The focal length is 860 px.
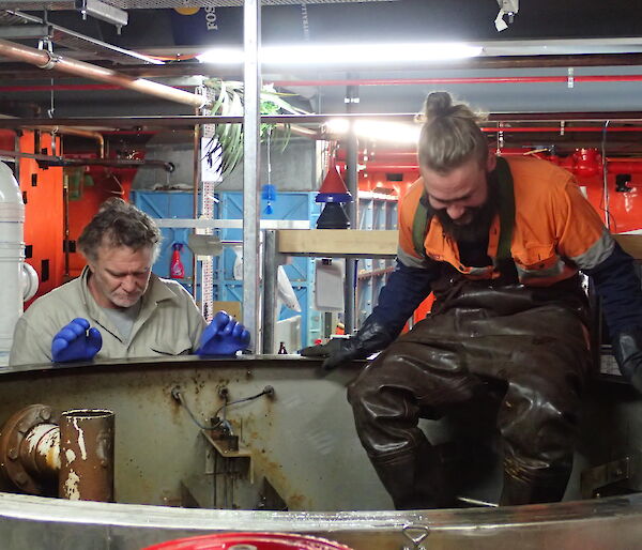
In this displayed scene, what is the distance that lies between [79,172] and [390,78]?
464 centimetres

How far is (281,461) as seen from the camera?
2.74 metres

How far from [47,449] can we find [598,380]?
153cm

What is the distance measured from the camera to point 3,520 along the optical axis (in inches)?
50.8

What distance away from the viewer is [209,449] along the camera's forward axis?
2.69m

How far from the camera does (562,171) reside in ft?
7.27

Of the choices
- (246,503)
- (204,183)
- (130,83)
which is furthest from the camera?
(204,183)

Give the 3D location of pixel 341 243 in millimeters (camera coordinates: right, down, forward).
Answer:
(75, -114, 3086)

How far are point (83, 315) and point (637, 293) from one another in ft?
6.20

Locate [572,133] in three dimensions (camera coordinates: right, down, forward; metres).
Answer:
(2.24, -1.26, 7.61)

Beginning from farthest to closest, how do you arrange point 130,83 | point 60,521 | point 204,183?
point 204,183, point 130,83, point 60,521

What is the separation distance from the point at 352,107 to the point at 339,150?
3568 millimetres

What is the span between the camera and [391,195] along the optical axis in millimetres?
10266

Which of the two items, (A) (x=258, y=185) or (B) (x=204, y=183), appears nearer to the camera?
(A) (x=258, y=185)

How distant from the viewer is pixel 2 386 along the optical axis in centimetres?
232

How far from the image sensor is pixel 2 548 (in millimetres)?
1295

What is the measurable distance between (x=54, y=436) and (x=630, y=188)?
27.6 ft

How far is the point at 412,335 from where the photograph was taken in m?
2.42

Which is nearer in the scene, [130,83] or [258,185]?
[258,185]

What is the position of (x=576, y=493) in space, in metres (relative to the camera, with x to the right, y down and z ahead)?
(0.74, 0.64, 2.50)

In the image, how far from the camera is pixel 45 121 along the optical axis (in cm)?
587

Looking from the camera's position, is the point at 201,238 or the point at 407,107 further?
the point at 407,107

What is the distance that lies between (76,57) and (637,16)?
9.49 ft
